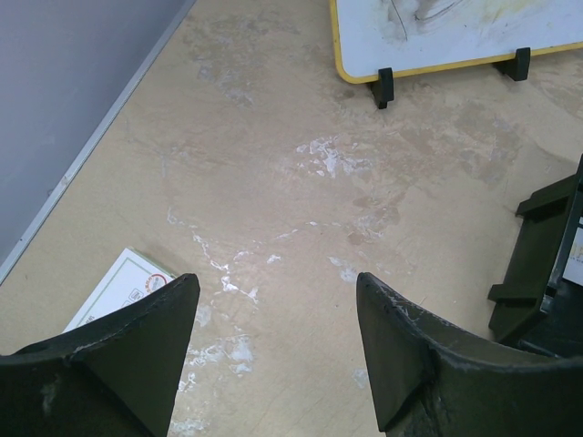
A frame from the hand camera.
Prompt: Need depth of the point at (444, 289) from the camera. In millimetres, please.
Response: 335 millimetres

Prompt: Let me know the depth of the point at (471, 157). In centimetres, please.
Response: 36.6 centimetres

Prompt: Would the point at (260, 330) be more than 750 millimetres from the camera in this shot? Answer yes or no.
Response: No

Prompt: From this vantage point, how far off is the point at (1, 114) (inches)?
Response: 11.5 inches

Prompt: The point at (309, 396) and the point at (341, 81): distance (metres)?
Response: 0.317 metres

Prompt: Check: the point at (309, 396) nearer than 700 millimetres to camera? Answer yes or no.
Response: Yes

